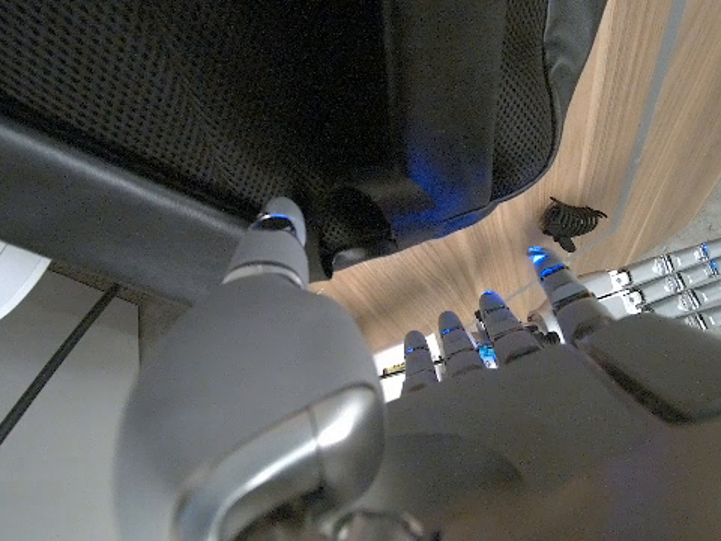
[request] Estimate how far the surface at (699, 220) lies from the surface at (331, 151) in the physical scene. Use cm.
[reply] around 94.3 centimetres
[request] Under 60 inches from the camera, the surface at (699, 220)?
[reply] yes
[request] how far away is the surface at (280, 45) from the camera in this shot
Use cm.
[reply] around 14.4 centimetres
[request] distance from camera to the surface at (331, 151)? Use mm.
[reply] around 169 millimetres
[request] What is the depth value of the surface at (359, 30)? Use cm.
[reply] around 14.5 centimetres
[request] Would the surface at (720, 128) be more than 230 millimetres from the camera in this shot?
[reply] yes
